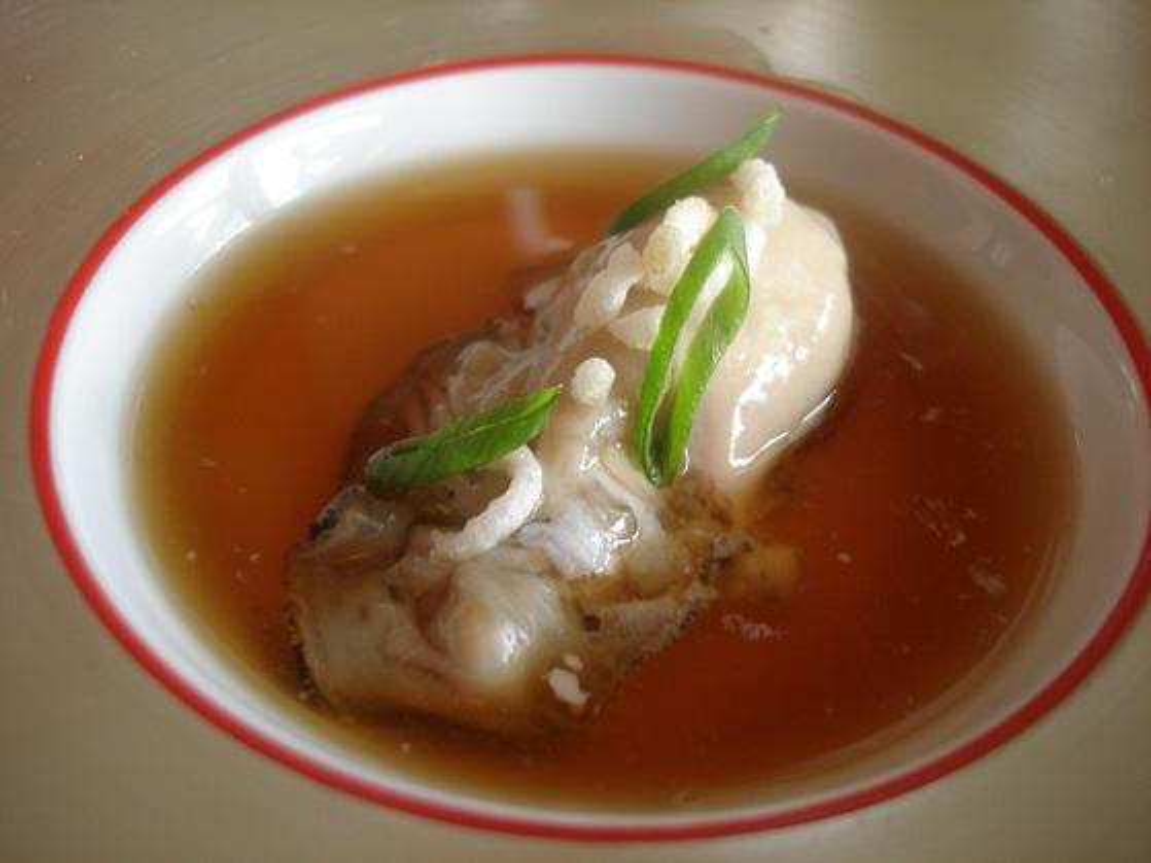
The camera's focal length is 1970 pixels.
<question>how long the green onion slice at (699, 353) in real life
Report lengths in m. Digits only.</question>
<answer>0.024</answer>
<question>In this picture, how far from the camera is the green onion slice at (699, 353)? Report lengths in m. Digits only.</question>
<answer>0.170</answer>
